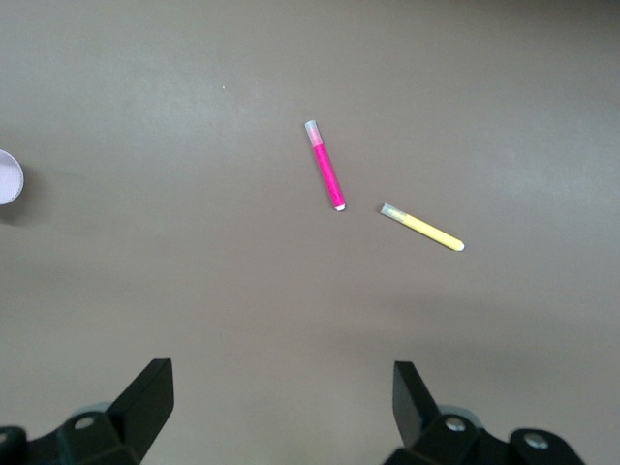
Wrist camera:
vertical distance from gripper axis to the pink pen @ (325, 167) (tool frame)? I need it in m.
up: 0.111 metres
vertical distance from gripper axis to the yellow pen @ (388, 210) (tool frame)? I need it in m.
up: 0.049 metres
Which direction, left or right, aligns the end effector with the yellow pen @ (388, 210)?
right
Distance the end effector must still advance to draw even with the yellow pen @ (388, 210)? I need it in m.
0.391 metres
